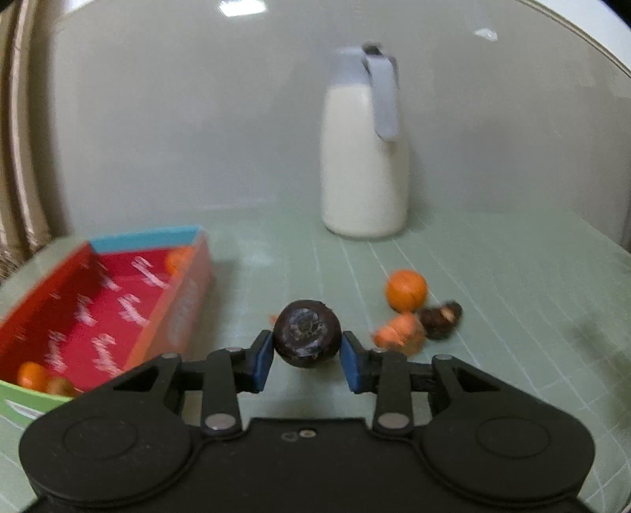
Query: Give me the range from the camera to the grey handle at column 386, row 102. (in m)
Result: About 0.279 m from the camera.
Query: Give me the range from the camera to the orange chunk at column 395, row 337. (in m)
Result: About 0.190 m from the camera.
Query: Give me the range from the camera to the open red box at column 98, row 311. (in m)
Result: About 0.256 m from the camera.
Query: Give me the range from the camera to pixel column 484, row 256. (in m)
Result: About 0.345 m from the camera.
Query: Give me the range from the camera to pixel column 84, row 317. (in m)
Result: About 0.245 m from the camera.
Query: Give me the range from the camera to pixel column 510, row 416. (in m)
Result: About 0.053 m from the camera.
